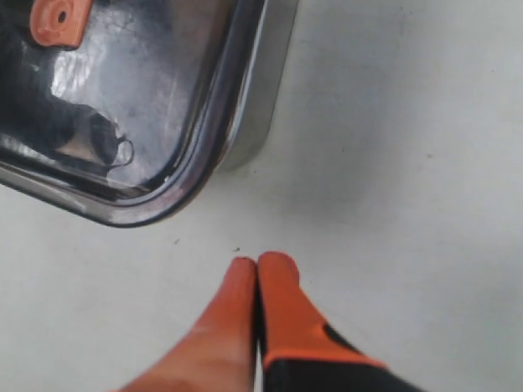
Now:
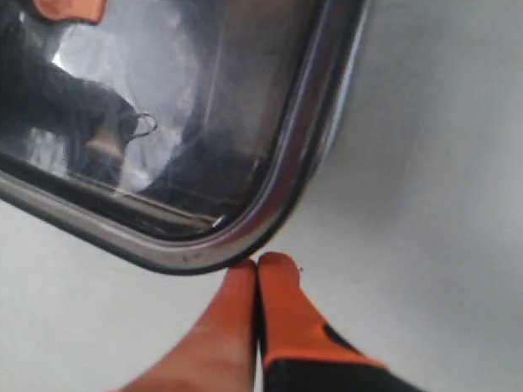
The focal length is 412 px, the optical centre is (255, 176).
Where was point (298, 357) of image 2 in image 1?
on the gripper
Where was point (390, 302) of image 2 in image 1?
[302, 265]
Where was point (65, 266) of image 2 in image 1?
[41, 260]
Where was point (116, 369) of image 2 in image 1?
[82, 349]
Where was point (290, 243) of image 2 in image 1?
[227, 223]
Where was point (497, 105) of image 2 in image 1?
[369, 107]
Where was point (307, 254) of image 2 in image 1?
[239, 231]
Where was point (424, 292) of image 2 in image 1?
[326, 254]
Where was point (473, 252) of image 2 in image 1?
[359, 219]
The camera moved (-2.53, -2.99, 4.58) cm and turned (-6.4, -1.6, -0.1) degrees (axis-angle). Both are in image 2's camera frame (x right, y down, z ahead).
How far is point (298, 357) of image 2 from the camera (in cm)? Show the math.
Match in image 1: it moves with the camera, so can't triangulate
Depth by eye ≈ 6.9 cm
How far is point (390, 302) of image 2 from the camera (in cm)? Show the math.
Match in image 1: (302, 265)
Lens distortion: small
With the camera's turn undone = (302, 265) rotated by (6.4, 1.6, 0.1) degrees = (313, 218)
Shift in y = 218 - 302 = -84 px
Pixels from centre = 218 - 176 = 42 px
Depth = (focal length · move down - pixels from centre · move ahead) / shift = (412 · (-2.99) - 42 · 4.58) / (-84) = (-1231.88 - 192.36) / (-84) = -1424.24 / (-84) = 17.0 cm
